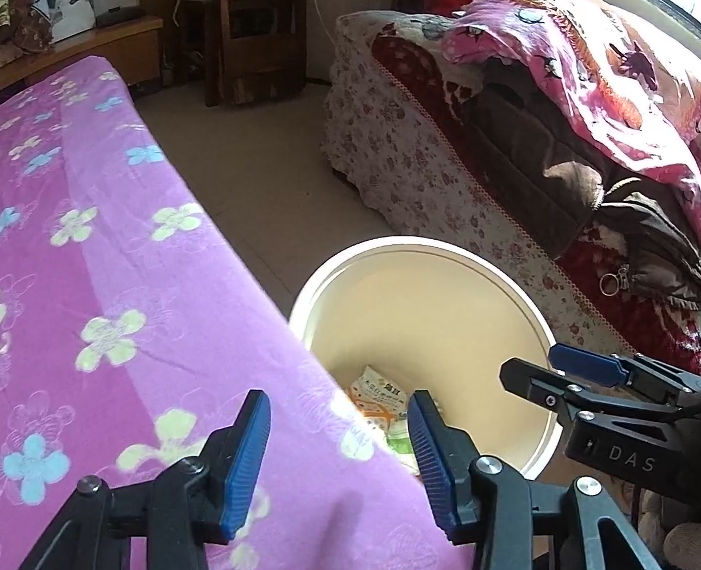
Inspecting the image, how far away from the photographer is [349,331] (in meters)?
0.418

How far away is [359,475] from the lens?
137 mm

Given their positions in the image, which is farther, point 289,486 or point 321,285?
point 321,285

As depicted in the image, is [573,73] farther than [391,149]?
No

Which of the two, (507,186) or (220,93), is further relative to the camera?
(220,93)

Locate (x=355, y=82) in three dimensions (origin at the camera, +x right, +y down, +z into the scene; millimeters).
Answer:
(17, -474, 726)

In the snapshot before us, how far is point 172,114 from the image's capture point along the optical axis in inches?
44.65

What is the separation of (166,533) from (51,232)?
9.36 inches

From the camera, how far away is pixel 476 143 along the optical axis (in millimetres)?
511

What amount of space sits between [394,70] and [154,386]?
641 millimetres

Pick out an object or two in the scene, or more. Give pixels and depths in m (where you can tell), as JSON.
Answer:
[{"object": "wooden chair", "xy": [257, 3]}, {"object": "purple flowered cloth", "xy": [80, 260], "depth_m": 0.173}]

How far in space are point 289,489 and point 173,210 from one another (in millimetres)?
187

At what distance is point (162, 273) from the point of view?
180mm

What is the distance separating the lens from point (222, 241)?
0.206 metres

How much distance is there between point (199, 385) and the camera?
147 millimetres

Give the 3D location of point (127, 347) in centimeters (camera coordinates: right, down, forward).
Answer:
(-11.2, 3.0, 14.9)

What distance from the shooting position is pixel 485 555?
0.048 meters

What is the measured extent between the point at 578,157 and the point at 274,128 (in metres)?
0.997
